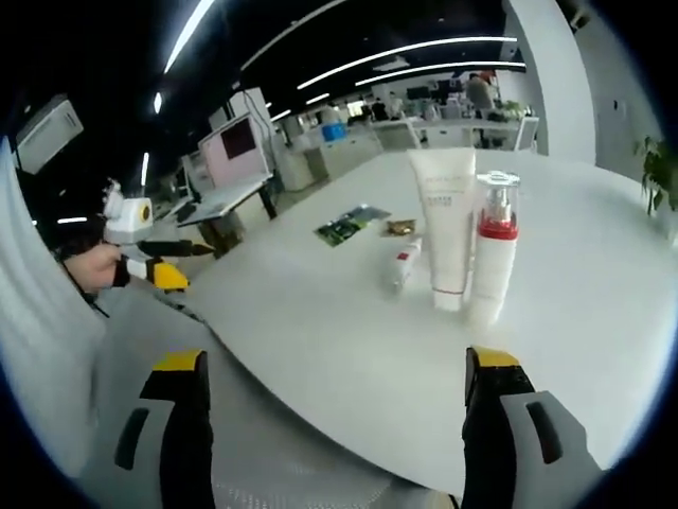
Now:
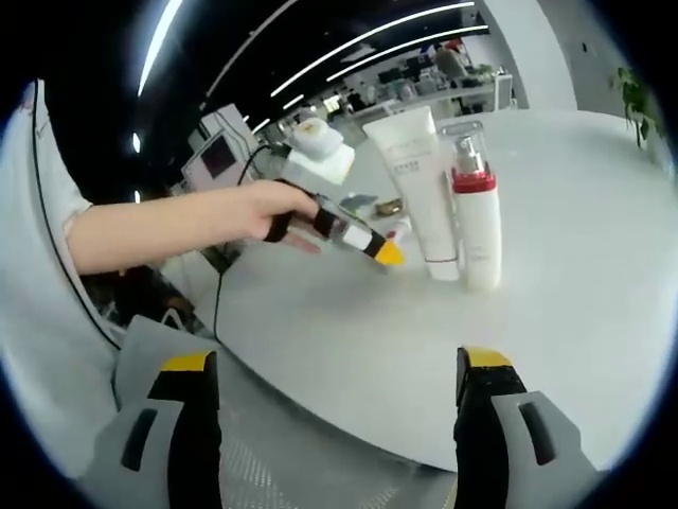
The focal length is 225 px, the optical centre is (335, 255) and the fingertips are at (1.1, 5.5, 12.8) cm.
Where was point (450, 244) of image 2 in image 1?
[460, 278]
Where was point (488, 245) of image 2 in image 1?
[497, 287]
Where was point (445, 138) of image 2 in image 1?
[483, 183]
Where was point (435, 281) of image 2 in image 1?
[437, 309]
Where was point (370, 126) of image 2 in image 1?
[413, 154]
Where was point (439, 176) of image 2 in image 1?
[466, 215]
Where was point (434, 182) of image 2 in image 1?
[461, 220]
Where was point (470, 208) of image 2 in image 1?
[489, 252]
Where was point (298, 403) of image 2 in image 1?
[282, 401]
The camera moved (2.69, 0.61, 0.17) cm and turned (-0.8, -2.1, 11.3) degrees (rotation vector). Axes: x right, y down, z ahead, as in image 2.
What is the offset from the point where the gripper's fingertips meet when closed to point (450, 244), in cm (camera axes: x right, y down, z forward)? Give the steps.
Match in image 1: (460, 278)
Lens distortion: too large to triangulate
Estimated depth ~ 20.8 cm
Right of the camera ~ 11.7 cm
Down from the camera ~ -1.1 cm
Offset = (right, down, depth) - fingertips = (11.7, -1.1, 20.8) - (1.1, 5.5, 12.8) = (10.6, -6.6, 8.0) cm
Would closing now pinch that exact spot? no
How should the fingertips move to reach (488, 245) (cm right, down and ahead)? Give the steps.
Match in image 1: (497, 287)
Lens distortion: too large to triangulate
Estimated depth ~ 16.4 cm
Right of the camera ~ 13.4 cm
Down from the camera ~ -0.8 cm
Offset = (right, down, depth) - fingertips = (13.4, -0.8, 16.4) - (1.1, 5.5, 12.8) = (12.3, -6.3, 3.6) cm
Would closing now pinch that exact spot? no
